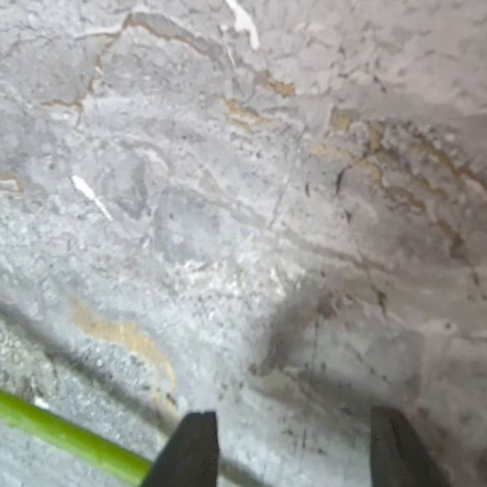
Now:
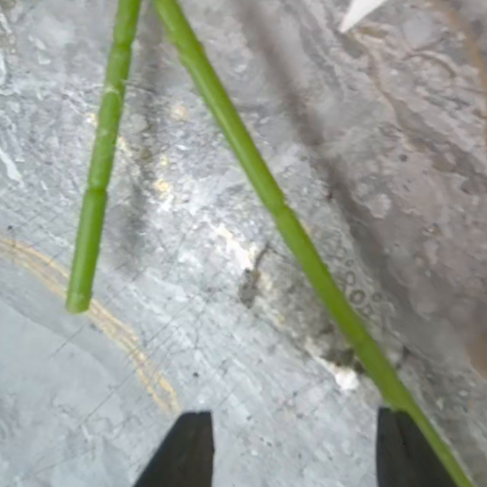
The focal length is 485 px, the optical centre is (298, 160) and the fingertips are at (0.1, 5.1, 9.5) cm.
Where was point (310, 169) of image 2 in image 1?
out of view
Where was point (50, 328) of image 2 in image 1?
out of view
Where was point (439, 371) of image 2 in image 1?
[76, 356]
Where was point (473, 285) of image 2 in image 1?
[40, 267]
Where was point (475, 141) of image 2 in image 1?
out of view
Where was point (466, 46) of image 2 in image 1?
out of view
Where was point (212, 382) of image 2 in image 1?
out of view
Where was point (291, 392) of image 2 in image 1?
[25, 445]
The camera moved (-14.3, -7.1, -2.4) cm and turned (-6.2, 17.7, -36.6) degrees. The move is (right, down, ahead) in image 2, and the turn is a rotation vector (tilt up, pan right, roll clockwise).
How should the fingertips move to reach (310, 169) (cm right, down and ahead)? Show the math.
In image 1: out of view, so can't triangulate
Estimated depth: about 12.6 cm
Right of the camera = (x - centre x) * depth / focal length = (310 - 298) * 12.6 / 485 = 0.3 cm
Down from the camera = (y - centre y) * depth / focal length = (169 - 160) * 12.6 / 485 = 0.2 cm
From the fingertips = (right, down, depth) - fingertips = (0.3, 0.2, 12.6) - (0.1, 5.1, 9.5) = (0.2, -4.9, 3.1) cm
Between the fingers? no
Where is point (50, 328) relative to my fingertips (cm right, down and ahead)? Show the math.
In image 1: out of view, so can't triangulate
Estimated depth: about 14.6 cm
Right of the camera: about -7.5 cm
Down from the camera: about 4.7 cm
From the fingertips = (right, down, depth) - fingertips = (-7.5, 4.7, 14.6) - (0.1, 5.1, 9.5) = (-7.6, -0.4, 5.1) cm
Between the fingers? no
